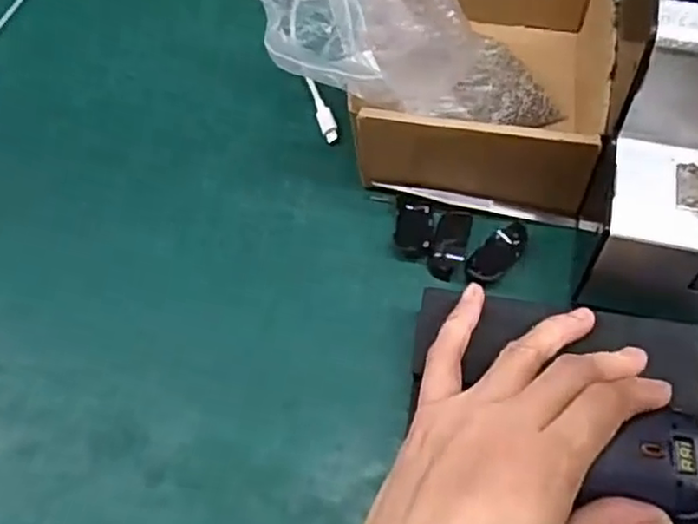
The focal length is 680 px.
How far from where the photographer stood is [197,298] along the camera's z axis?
38.9 centimetres

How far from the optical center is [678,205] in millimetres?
304

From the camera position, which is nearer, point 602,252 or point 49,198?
point 602,252

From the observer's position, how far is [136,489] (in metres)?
0.347

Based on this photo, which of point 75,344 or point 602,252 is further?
point 75,344

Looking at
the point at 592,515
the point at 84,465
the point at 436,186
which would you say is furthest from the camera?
the point at 436,186

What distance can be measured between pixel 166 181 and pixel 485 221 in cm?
20.1

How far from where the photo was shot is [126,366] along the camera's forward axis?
0.379m

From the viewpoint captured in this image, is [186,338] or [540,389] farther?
[186,338]

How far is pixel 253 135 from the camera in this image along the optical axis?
0.452m

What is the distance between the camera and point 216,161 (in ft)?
1.455

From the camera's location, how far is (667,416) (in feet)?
0.963

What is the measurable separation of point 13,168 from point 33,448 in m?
0.195

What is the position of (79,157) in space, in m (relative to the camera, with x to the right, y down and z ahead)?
(-0.177, -0.071, 0.462)

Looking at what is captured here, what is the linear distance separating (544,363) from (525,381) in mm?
13

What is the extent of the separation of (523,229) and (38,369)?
27.4 centimetres

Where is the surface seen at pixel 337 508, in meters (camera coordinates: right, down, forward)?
(-0.004, 0.112, 0.329)

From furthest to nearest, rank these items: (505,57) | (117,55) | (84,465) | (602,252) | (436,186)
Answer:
(117,55), (505,57), (436,186), (84,465), (602,252)

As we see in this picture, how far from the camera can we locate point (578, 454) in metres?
0.258

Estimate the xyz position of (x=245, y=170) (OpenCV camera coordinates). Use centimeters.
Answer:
(-6.5, -5.9, 43.8)

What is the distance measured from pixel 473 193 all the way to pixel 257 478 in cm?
18.9

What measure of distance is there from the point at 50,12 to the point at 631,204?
1.503 feet

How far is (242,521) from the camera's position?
0.331 metres
